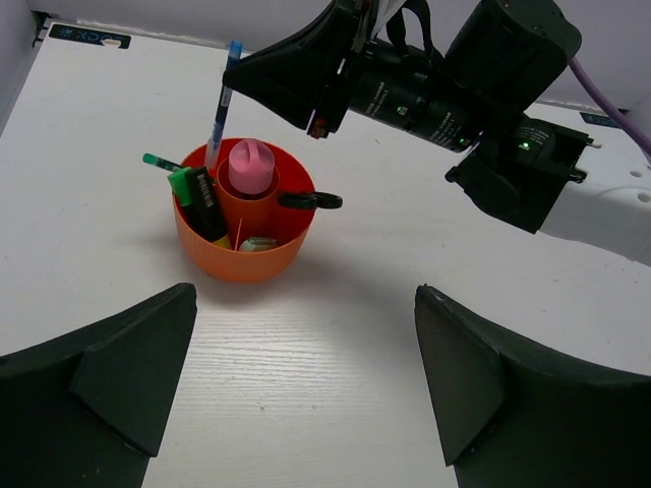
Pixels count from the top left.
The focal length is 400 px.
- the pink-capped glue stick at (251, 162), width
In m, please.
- roughly 0.040 m
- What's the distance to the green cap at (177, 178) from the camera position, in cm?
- roughly 38.8 cm
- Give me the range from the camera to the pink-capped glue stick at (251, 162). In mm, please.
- roughly 363 mm
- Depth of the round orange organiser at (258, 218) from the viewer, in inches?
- roughly 16.0 in
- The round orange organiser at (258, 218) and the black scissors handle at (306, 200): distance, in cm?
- roughly 5.7 cm
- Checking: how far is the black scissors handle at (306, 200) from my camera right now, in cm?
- roughly 38.4 cm
